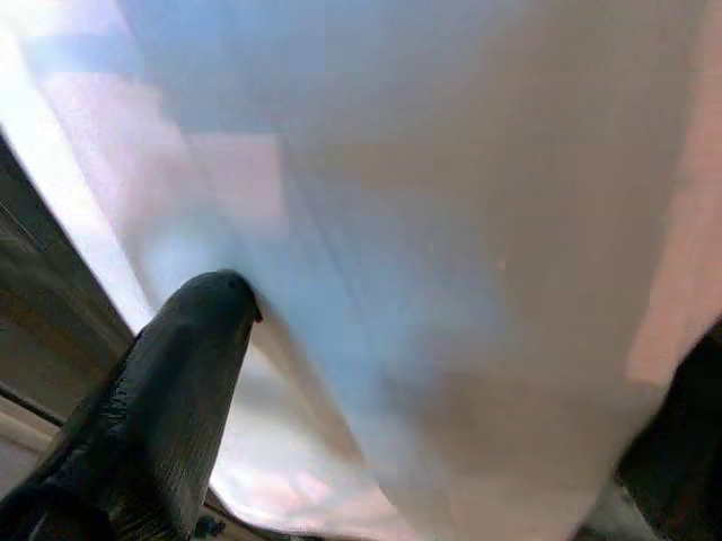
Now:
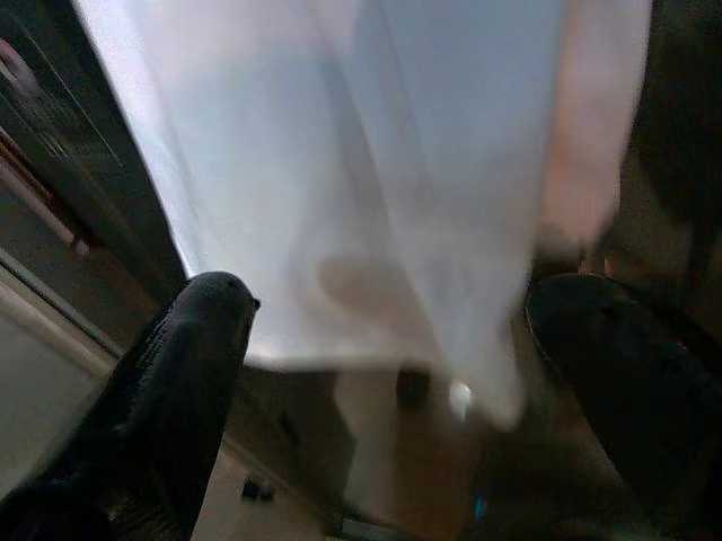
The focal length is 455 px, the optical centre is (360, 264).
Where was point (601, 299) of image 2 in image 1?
on the gripper
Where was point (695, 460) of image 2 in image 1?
on the gripper
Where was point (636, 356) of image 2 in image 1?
on the gripper
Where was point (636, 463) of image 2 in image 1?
on the gripper
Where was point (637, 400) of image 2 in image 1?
on the gripper
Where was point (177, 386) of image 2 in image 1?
on the gripper
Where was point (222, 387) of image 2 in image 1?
on the gripper
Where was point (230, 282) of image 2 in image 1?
on the gripper
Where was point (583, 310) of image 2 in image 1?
on the gripper
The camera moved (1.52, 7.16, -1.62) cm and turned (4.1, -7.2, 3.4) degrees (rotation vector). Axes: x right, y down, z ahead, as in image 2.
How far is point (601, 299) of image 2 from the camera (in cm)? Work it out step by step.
In image 1: it moves with the camera, so can't triangulate
Depth ≈ 8.3 cm
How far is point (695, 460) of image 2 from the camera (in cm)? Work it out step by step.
In image 1: it moves with the camera, so can't triangulate
Depth ≈ 6.4 cm
